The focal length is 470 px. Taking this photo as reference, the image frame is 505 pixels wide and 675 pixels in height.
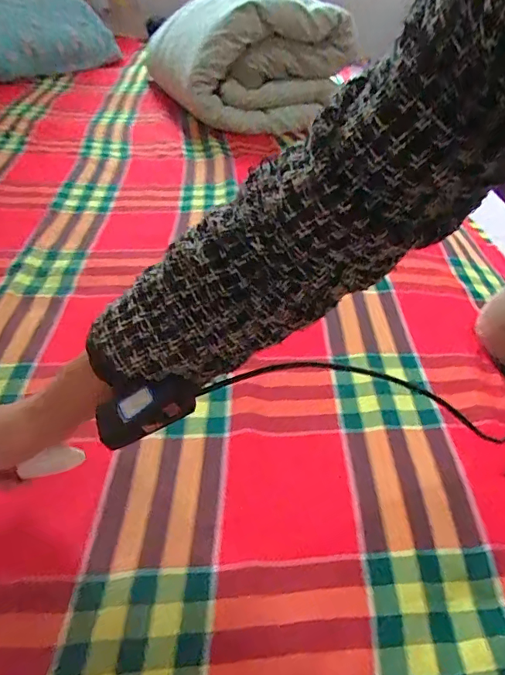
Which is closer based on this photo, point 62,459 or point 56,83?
point 62,459

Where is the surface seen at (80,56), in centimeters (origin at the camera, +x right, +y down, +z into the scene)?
(-82.3, -134.6, 228.8)

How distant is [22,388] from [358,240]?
1.519 feet

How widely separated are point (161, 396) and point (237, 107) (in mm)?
1016

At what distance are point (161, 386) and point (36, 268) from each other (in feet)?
1.69

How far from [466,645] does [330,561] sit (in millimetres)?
116

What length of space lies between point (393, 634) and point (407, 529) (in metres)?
0.10

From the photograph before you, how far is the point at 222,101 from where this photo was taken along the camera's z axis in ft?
3.73

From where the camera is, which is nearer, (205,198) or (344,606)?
(344,606)

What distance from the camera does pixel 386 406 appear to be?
0.54 m

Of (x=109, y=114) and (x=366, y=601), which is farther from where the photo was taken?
(x=109, y=114)

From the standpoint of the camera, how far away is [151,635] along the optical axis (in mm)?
368

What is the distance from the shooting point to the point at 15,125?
1.31 meters

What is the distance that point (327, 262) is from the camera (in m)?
0.30

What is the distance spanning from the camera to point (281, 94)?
118.4 centimetres

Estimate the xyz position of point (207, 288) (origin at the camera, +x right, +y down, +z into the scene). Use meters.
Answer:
(-0.031, -0.034, 0.330)

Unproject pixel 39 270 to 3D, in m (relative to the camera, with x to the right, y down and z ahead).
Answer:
(-0.336, -0.106, 0.757)

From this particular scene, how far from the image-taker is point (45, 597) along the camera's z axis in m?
0.39

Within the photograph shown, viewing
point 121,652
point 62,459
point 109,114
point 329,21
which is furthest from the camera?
point 109,114

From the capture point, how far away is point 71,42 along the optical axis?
7.152 ft

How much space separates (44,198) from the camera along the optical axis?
39.00 inches

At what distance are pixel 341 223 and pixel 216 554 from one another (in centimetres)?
30.5

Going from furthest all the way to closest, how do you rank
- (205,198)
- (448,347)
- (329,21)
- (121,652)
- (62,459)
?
(329,21)
(205,198)
(448,347)
(62,459)
(121,652)
